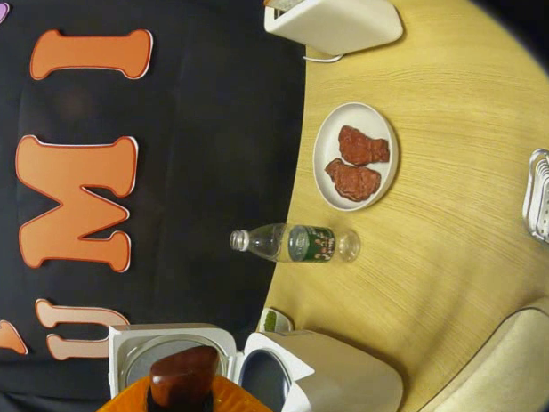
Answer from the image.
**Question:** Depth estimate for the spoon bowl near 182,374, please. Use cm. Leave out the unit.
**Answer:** 8.7

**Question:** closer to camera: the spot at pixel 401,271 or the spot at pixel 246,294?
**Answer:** spot at pixel 401,271

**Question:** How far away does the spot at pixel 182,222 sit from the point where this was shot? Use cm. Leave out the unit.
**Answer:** 68.5

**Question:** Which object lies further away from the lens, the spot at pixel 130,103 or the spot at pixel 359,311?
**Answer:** spot at pixel 130,103

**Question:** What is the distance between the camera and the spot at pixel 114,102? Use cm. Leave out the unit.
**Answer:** 54.5

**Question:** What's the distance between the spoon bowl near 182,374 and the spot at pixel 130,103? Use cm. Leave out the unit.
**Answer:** 65.1

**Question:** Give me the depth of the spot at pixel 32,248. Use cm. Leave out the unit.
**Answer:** 52.4

